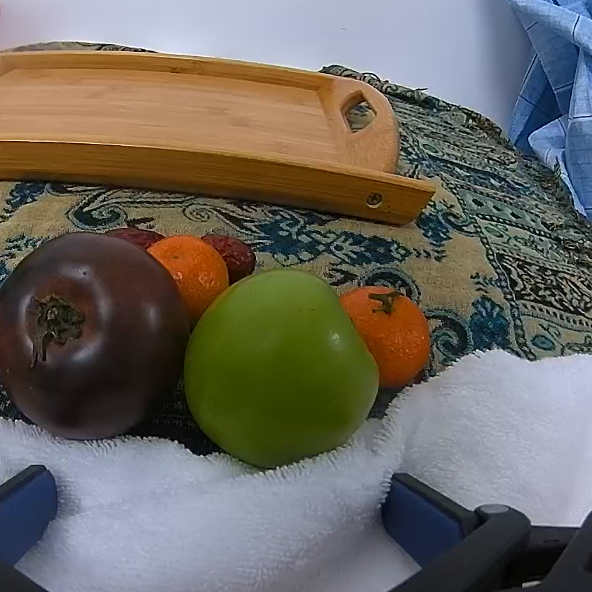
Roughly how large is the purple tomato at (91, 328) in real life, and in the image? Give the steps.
True span ≈ 6.2 cm
Edge pixels: (26, 417), (148, 253)
Span in the image = √((148 − 26)² + (417 − 253)²) = 204 px
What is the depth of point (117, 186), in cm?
26.6
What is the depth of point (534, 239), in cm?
29.7
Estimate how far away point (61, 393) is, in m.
0.143
